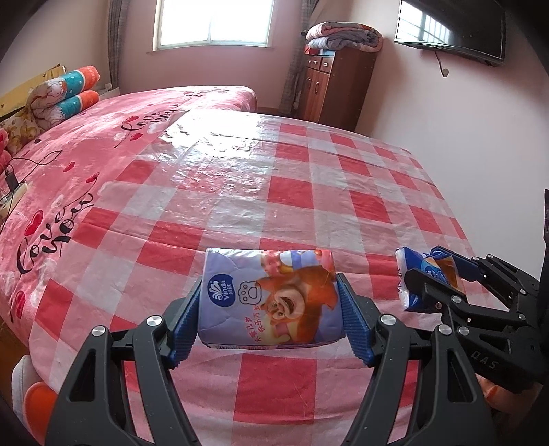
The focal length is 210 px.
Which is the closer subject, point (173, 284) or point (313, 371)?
point (313, 371)

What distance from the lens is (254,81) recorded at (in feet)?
6.744

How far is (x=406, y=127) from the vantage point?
2.796 ft

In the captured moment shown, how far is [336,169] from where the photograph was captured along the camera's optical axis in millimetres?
326

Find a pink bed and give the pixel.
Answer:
(86, 144)

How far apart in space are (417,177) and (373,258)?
0.990 feet

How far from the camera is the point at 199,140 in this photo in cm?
33.9

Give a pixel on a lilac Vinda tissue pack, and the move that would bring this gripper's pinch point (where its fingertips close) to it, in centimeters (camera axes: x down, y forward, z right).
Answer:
[269, 298], offset (0.2, -3.3, 0.0)

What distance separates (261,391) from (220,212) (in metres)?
0.180

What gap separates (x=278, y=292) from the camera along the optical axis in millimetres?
100

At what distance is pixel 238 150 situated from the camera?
32.6 cm

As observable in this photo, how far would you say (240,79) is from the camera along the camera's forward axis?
202.4 centimetres

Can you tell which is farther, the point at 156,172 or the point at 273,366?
the point at 156,172

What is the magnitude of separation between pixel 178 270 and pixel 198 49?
2.670 metres

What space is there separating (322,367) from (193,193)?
8.93 inches

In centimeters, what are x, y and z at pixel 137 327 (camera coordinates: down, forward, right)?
(4.2, 6.5, -5.4)

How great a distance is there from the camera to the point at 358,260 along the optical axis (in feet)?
0.669

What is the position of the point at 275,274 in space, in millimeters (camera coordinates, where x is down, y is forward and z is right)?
(26, 105, 2)

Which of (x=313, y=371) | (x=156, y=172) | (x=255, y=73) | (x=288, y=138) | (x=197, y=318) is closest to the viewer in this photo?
(x=197, y=318)
